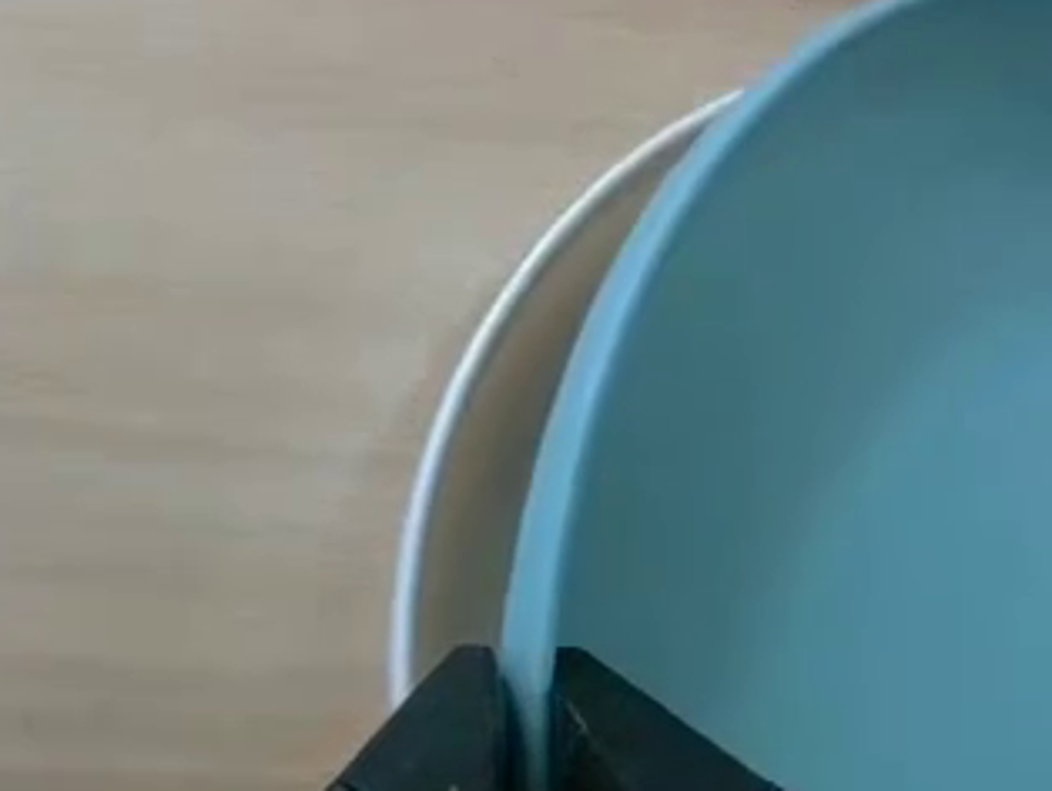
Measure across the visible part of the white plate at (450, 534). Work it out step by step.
Real size ≈ 9.1 cm
Edges: (388, 701), (626, 154)
Size in pixels = √((626 − 388)² + (701 − 154)²) = 597 px
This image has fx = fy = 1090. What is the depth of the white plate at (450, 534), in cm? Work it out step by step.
Distance = focal length × real size / size in pixels = 1090 × 9.1 / 597 = 16.6 cm
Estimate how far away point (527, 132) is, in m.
0.166
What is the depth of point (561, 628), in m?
0.119
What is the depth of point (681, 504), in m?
0.128
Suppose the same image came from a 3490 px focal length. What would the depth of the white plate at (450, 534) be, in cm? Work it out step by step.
Distance = focal length × real size / size in pixels = 3490 × 9.1 / 597 = 53.2 cm
